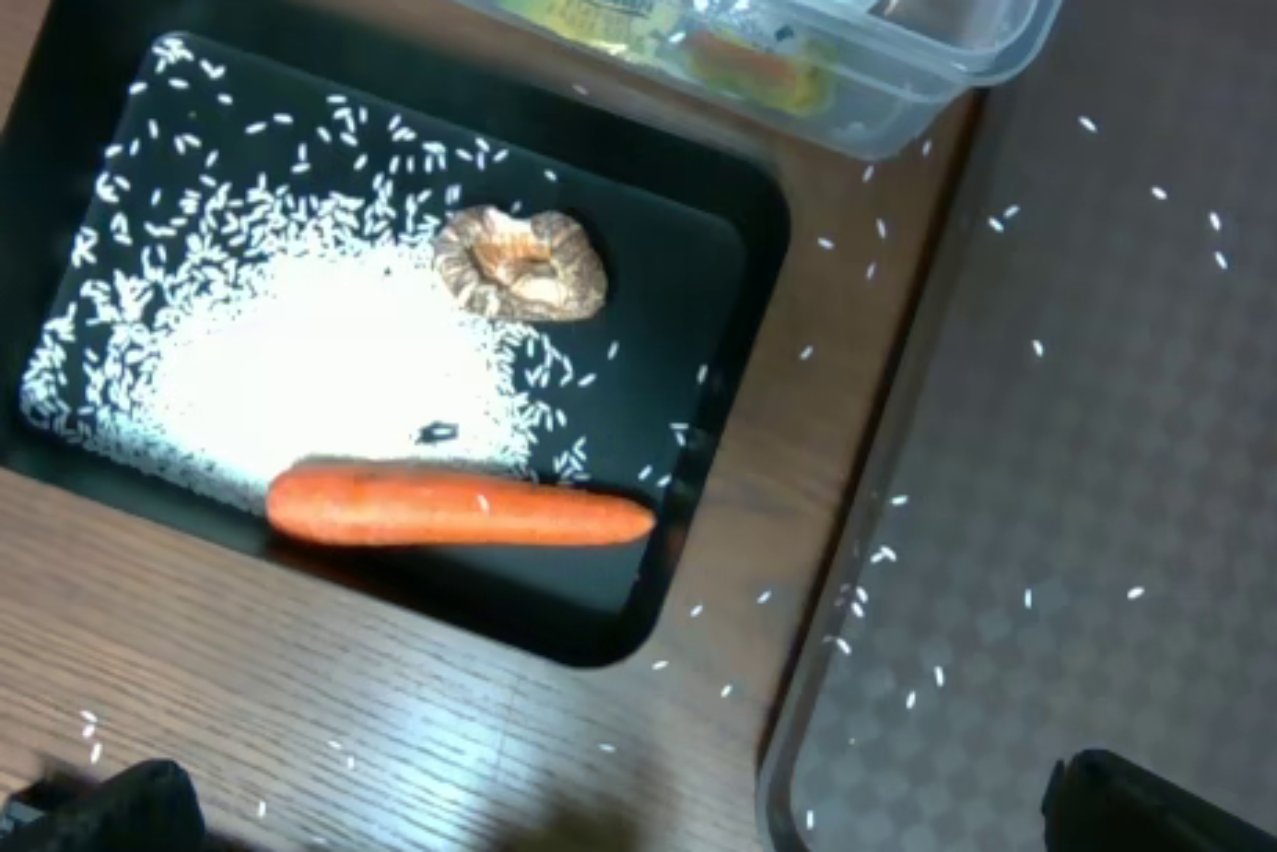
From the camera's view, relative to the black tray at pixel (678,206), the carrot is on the left.
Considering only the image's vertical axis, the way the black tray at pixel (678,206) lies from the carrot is up.
